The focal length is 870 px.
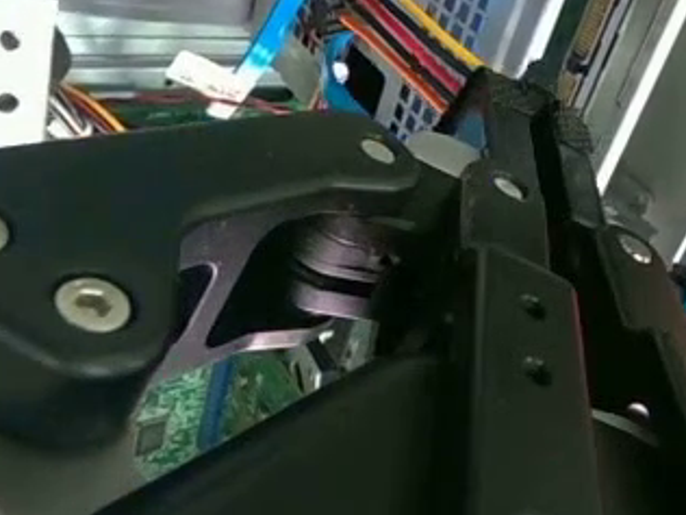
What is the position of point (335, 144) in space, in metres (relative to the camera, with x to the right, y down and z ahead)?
(-0.001, -0.014, 0.110)

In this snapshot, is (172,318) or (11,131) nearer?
(172,318)

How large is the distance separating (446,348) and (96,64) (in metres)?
0.264

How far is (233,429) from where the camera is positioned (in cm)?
42.9

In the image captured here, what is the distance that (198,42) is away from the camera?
1.092ft

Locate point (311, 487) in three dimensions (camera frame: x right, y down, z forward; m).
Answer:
(-0.002, 0.018, 0.071)

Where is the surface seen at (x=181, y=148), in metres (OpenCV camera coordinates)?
(-0.017, -0.012, 0.096)

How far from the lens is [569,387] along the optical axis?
0.267 ft

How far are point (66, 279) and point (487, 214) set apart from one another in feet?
0.186

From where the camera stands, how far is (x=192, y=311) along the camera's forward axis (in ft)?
0.320

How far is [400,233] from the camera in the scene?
11.3 cm

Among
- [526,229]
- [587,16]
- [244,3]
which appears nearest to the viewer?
[526,229]

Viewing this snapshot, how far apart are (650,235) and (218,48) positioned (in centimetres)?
17.8

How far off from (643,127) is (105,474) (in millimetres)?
266

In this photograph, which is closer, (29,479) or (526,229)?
(29,479)

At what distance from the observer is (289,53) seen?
0.303 m

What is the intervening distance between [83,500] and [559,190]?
8.6 centimetres

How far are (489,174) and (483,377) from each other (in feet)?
0.167

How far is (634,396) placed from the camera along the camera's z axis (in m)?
0.099

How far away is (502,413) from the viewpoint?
75mm

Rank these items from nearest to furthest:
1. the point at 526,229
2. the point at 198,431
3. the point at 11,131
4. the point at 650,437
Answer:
the point at 650,437 → the point at 526,229 → the point at 11,131 → the point at 198,431

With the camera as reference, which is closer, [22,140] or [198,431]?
[22,140]

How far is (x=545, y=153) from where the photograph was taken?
0.466ft
